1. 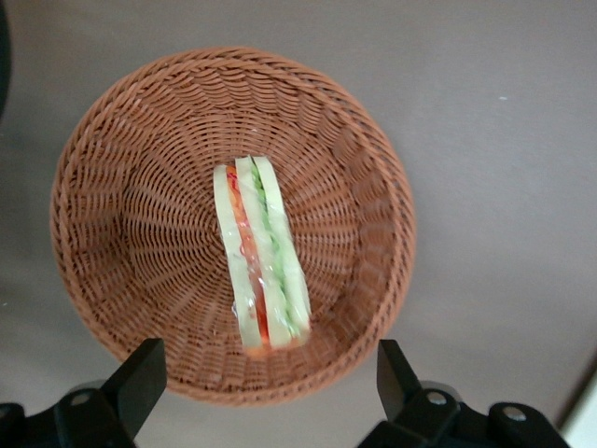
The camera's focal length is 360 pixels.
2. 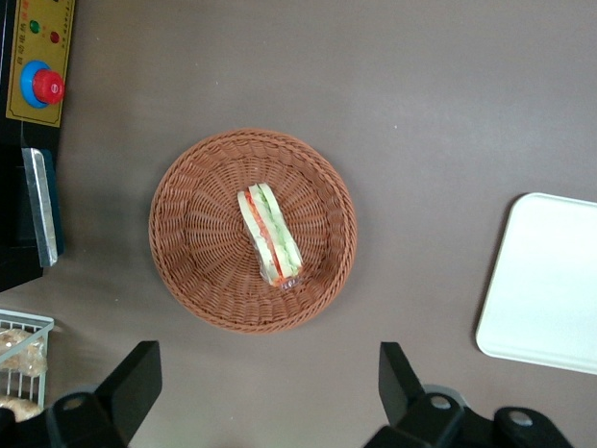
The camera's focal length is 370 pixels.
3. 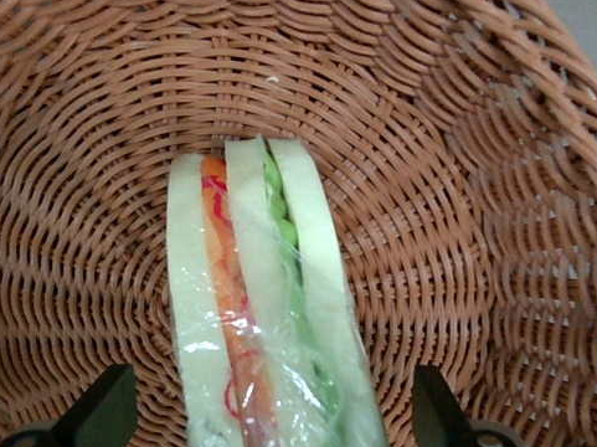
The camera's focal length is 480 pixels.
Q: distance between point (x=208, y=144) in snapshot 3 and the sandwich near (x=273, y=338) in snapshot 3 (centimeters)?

about 8.7 centimeters

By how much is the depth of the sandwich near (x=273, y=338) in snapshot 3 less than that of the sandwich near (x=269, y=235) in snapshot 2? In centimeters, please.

35.9 centimeters

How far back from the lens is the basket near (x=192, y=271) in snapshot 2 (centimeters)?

about 57.0 centimeters

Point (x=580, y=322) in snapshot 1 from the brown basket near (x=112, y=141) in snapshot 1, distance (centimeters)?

about 45.2 centimeters

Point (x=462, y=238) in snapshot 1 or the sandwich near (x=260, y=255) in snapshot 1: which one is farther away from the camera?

point (x=462, y=238) in snapshot 1

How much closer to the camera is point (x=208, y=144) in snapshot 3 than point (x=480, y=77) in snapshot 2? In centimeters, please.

34.4 centimeters

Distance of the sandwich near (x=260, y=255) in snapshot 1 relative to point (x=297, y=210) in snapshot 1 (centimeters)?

about 7.5 centimeters

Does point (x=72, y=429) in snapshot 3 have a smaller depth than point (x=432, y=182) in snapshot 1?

yes

